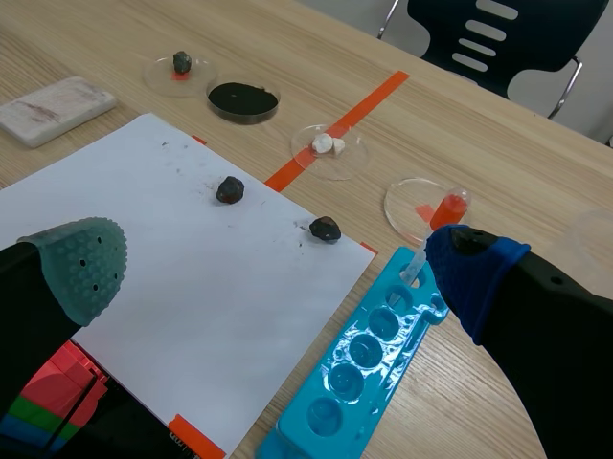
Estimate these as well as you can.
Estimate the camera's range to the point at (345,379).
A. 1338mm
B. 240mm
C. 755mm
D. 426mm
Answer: B.
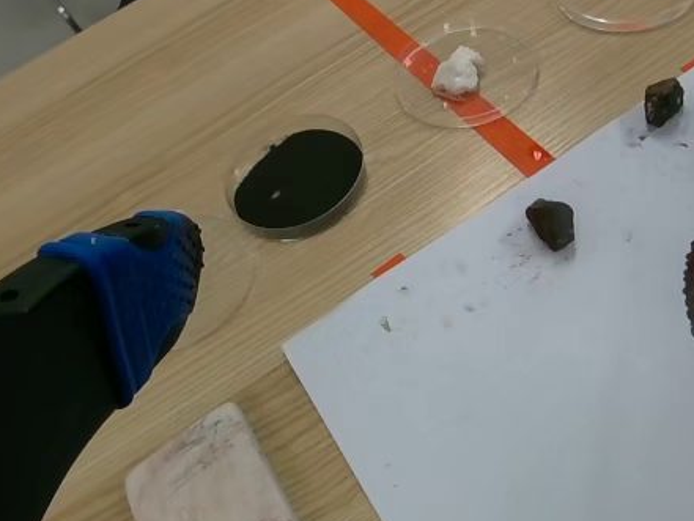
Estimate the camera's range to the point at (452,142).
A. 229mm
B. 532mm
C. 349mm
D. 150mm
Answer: C.
